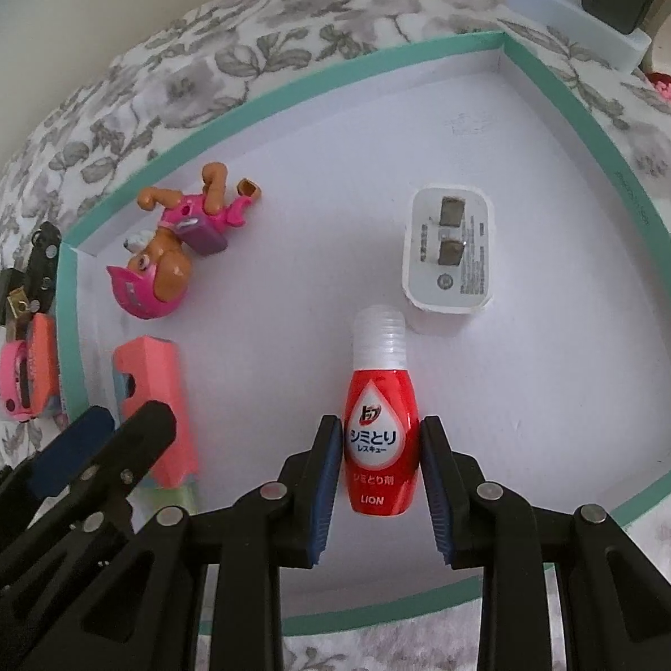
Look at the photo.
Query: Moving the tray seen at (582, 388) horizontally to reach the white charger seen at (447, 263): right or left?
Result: Left
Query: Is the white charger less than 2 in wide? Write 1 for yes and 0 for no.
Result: 1
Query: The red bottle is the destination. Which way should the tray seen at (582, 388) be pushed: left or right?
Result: Left
